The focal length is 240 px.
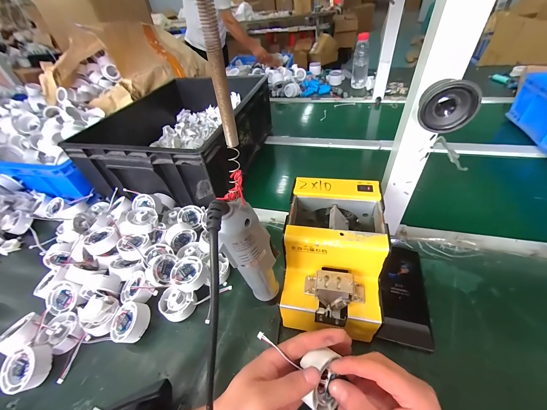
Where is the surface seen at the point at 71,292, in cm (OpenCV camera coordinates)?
(-33.9, 14.7, 39.7)

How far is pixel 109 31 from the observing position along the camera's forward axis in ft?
2.16

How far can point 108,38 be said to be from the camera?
652 millimetres

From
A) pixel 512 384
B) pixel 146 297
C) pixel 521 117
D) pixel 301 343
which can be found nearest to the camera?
pixel 301 343

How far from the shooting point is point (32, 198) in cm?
61.4

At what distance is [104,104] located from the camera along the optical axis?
0.70 meters

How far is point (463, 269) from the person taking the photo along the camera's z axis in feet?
1.28

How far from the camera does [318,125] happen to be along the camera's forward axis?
1.19 metres

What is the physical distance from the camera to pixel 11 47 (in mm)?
1337

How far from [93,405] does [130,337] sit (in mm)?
82

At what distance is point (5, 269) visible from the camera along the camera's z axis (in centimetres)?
50.7

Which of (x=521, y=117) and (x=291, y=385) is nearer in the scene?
(x=291, y=385)

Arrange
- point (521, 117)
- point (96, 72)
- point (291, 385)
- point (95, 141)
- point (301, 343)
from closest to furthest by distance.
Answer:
point (291, 385), point (301, 343), point (95, 141), point (521, 117), point (96, 72)

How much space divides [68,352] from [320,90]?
113.5 centimetres

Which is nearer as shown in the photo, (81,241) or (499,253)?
(499,253)

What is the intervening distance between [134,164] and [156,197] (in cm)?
8.5

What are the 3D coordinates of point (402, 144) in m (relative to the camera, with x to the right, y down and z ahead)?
(0.175, -0.082, 0.320)

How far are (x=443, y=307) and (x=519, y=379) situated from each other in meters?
0.10

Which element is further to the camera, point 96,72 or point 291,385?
point 96,72

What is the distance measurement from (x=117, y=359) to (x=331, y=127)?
1158 millimetres

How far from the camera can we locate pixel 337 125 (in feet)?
3.85

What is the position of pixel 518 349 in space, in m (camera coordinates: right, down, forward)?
(0.320, 0.188, 0.308)

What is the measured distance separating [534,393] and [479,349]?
0.186 ft
